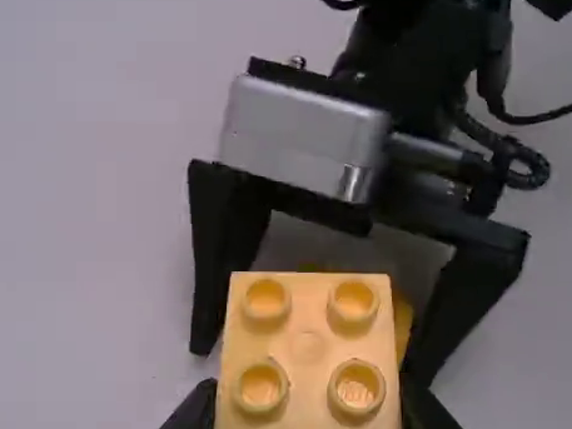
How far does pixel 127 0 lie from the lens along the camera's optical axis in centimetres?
39.1

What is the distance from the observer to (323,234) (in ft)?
0.835

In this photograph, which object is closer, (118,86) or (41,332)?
(41,332)

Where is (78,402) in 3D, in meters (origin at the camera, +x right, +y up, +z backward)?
(-0.085, -0.077, -0.200)

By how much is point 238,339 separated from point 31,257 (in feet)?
0.626

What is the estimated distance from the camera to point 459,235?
165 millimetres

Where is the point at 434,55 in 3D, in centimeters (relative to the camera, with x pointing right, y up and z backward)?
(5.5, 5.9, -17.9)

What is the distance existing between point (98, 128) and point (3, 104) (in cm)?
6.7

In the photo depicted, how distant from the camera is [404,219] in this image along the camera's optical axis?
0.173 meters

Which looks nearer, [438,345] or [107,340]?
[438,345]

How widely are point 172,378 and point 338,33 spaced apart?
10.86 inches

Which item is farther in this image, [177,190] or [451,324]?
[177,190]

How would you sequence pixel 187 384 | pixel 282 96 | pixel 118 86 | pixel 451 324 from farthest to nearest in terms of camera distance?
1. pixel 118 86
2. pixel 187 384
3. pixel 451 324
4. pixel 282 96

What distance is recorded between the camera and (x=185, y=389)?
20.4 centimetres

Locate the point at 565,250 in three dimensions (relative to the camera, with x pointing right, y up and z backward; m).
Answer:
(0.147, -0.019, -0.250)

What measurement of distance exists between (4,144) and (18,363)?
141 mm

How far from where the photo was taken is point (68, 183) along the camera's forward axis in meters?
0.273

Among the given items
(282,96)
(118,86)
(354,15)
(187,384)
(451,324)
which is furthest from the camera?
(354,15)

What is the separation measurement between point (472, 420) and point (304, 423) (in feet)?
0.476

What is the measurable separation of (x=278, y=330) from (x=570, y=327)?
7.52 inches

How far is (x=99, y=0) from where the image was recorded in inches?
15.34

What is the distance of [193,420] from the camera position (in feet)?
0.241

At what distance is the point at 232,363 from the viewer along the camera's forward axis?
8.9cm
